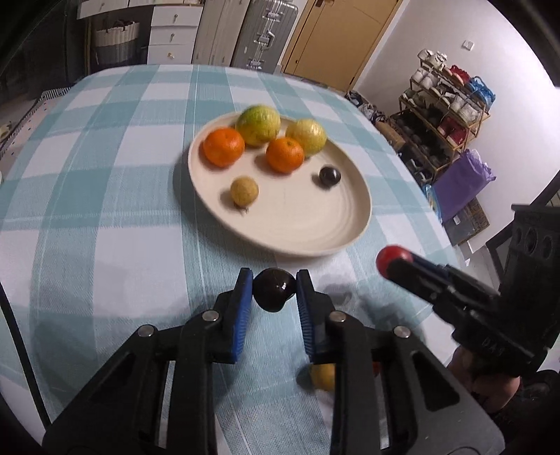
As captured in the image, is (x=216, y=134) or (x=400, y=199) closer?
(x=216, y=134)

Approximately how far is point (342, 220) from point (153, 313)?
0.212 m

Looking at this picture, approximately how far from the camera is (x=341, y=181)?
28.1cm

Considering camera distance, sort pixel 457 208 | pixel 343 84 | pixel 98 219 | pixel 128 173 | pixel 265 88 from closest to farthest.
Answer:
pixel 98 219, pixel 128 173, pixel 265 88, pixel 457 208, pixel 343 84

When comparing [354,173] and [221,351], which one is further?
[354,173]

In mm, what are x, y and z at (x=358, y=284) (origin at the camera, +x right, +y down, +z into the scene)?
(88, 68, 209)

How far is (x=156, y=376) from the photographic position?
0.165 feet

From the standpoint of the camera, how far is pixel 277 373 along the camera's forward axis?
0.136 metres

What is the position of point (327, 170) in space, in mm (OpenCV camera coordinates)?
(66, -61, 257)

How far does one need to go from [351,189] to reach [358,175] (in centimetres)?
2.2

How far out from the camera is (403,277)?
13.7 cm

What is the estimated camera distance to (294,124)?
0.256 m

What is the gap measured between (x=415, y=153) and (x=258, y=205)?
6.010ft

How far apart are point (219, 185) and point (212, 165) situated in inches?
1.16

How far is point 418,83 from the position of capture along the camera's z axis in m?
1.227

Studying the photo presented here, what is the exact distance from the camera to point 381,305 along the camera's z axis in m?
0.202

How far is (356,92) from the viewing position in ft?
7.187

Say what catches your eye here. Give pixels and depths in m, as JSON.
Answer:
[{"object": "yellow fruit", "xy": [322, 376], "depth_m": 0.124}, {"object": "dark round fruit", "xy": [274, 289], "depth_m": 0.123}, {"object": "small tan fruit", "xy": [244, 190], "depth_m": 0.193}, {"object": "small dark fruit", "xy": [330, 175], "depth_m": 0.256}]
